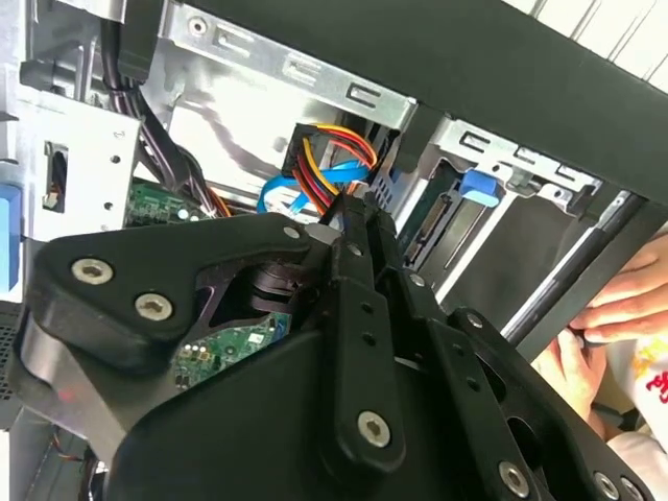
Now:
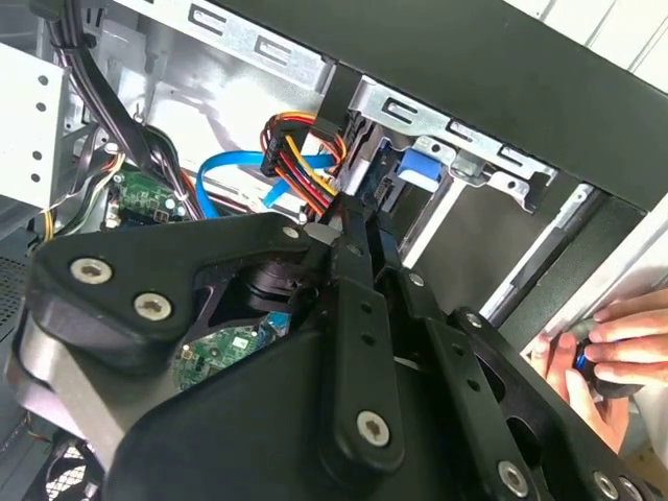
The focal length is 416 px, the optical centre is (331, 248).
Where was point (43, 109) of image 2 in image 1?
[117, 161]
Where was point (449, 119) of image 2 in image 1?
[517, 146]
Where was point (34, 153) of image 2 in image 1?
[106, 204]
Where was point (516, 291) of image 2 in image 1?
[558, 284]
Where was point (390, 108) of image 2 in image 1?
[467, 140]
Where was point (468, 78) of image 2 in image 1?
[539, 112]
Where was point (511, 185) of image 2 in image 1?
[557, 194]
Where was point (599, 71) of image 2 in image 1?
[650, 98]
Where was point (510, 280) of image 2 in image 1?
[553, 275]
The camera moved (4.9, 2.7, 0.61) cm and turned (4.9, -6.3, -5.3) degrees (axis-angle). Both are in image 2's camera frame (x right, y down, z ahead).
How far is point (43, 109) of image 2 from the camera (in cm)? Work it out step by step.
In image 1: (117, 161)
Lens distortion: small
With the camera's turn undone = (117, 161) rotated by (-4.9, 6.3, 5.3) degrees = (181, 185)
Parallax in x = 181 - 43 = 138 px
Pixels from centre = 181 - 331 = -150 px
Depth = (focal length * move right - pixels from centre * move ahead) / parallax = (416 * 4.9 - (-150) * 0.61) / 138 = (2038.4 - (-91.5)) / 138 = 2129.9 / 138 = 15.4 cm
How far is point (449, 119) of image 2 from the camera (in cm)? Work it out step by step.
In image 1: (517, 146)
Lens distortion: small
With the camera's turn undone = (517, 146) rotated by (-4.9, 6.3, 5.3) degrees = (579, 199)
Parallax in x = 579 - 449 = 130 px
Pixels from centre = 579 - 331 = 248 px
Depth = (focal length * move right - pixels from centre * move ahead) / parallax = (416 * 4.9 - 248 * 0.61) / 130 = (2038.4 - 151.28) / 130 = 1887.12 / 130 = 14.5 cm
